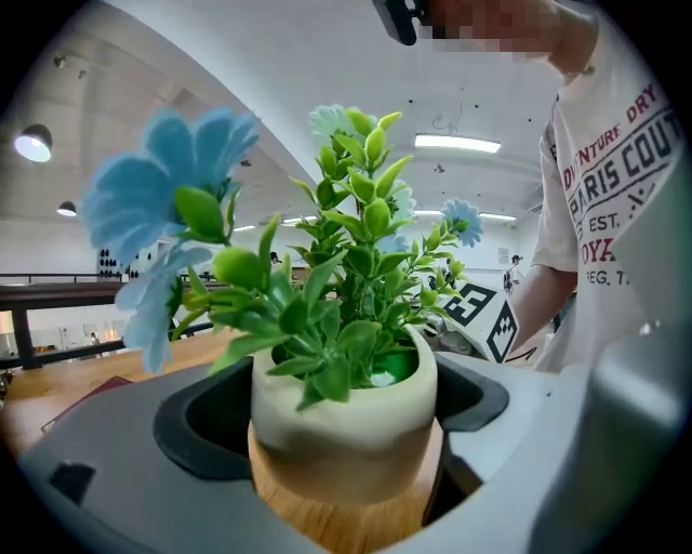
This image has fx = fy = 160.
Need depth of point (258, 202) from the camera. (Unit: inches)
160.2 in.

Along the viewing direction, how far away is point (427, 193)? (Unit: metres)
Roughly 3.598 m from the viewpoint.

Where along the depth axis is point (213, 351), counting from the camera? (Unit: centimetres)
46.2 cm.

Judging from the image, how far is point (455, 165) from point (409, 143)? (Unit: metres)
Around 1.102 m.

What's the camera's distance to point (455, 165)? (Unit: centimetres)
Point (455, 165) sits about 245.8 cm away.

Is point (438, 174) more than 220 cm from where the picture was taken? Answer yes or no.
yes

